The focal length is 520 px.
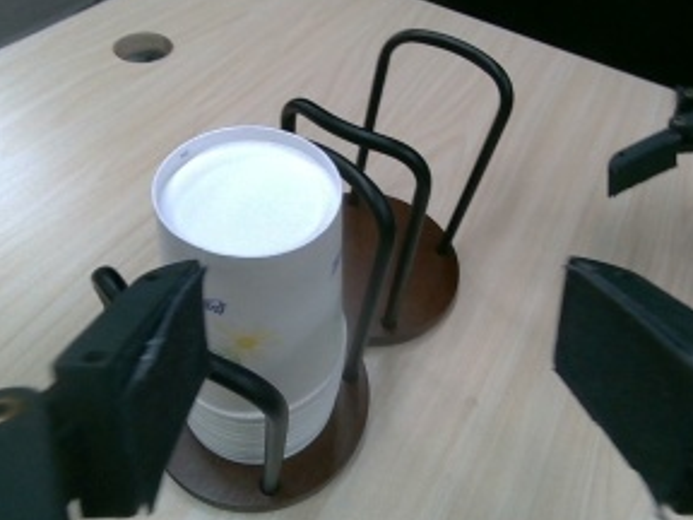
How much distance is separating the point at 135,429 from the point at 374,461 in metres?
0.196

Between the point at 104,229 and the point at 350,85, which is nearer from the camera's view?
the point at 104,229

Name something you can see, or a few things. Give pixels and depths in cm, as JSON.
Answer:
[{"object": "cups", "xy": [251, 246], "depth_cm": 13.9}]

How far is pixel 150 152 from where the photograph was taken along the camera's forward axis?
36.0 cm

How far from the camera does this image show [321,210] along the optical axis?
0.487 ft

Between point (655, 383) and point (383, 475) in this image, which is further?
point (383, 475)

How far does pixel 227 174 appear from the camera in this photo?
0.509ft

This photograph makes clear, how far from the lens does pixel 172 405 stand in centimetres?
8.0

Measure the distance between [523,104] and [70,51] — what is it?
0.382 m

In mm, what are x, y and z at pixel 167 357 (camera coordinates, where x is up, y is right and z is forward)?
(-15, -27, 78)

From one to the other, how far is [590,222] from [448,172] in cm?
10.3

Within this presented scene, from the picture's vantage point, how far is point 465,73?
468 millimetres

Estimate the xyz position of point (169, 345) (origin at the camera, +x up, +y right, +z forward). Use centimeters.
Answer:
(-1.3, -2.7, 7.9)

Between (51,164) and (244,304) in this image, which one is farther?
(51,164)

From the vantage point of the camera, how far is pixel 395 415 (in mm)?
262

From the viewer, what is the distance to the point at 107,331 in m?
0.073

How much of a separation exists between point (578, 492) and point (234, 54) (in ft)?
1.333

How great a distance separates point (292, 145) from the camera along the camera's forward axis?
0.164m
